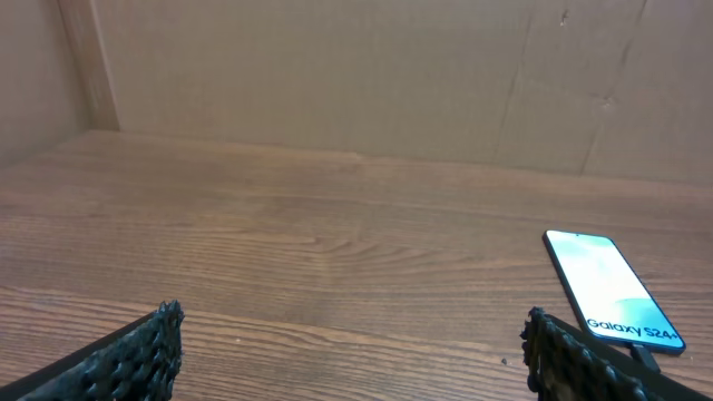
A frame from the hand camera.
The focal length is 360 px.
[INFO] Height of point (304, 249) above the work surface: 0.0 centimetres
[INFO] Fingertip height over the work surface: 16.7 centimetres
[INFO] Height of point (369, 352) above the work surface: 0.0 centimetres
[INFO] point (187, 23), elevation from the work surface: 18.8 centimetres
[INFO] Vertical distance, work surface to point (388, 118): 6.2 centimetres
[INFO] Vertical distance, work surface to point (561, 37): 19.9 centimetres
